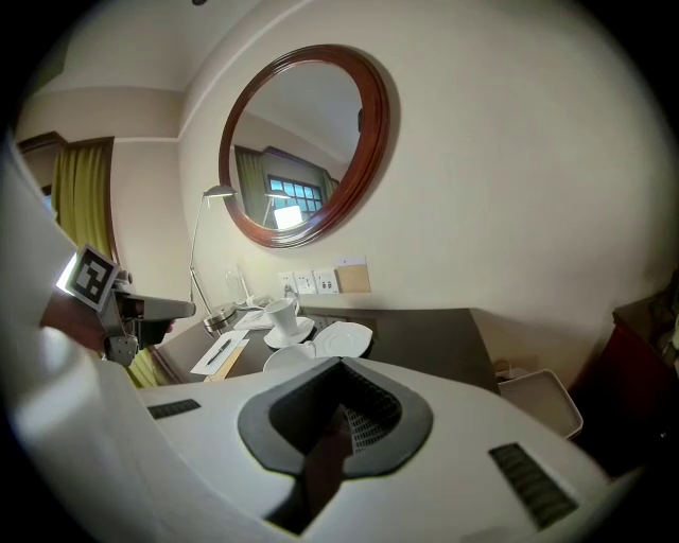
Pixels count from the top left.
Prompt: What's the range from the camera to the point at 411,340?
Options: 256.5 centimetres | 128.8 centimetres | 32.5 centimetres | 64.6 centimetres
Response: 32.5 centimetres

Prompt: Estimate the real-world distance between the point at 227,369 and the cup at pixel 285,358.
Options: 17.1 centimetres | 8.3 centimetres | 12.0 centimetres | 24.6 centimetres
Response: 24.6 centimetres

Prompt: The cup at pixel 285,358: more than 61 centimetres from the lens or not?
Options: No | Yes
Response: No

Prompt: How do the point at 439,164 and the point at 286,274 compare, which is closer to the camera?
Options: the point at 286,274 | the point at 439,164
Response: the point at 439,164

